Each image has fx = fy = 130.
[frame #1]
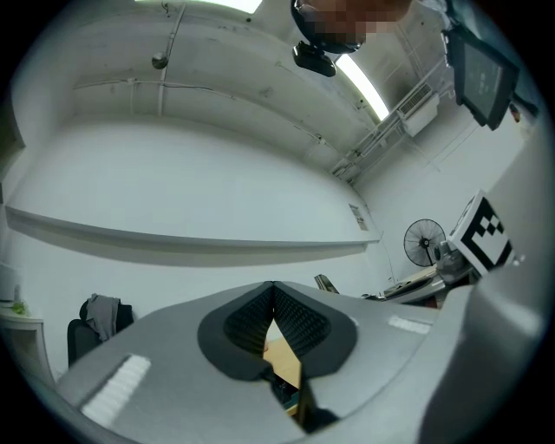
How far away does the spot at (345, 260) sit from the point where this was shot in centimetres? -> 167 cm
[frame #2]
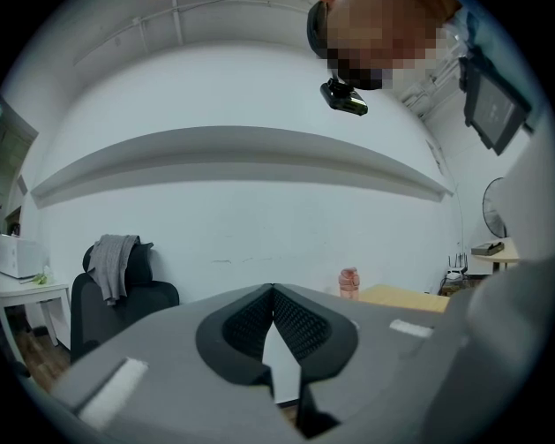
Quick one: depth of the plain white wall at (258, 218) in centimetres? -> 56 cm
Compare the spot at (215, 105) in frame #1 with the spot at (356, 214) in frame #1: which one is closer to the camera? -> the spot at (215, 105) in frame #1
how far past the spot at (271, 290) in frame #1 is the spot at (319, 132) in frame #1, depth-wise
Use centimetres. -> 194 cm
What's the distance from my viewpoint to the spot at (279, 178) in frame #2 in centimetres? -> 62 cm
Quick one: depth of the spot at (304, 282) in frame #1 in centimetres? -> 117 cm
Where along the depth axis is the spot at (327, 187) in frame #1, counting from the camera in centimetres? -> 214 cm
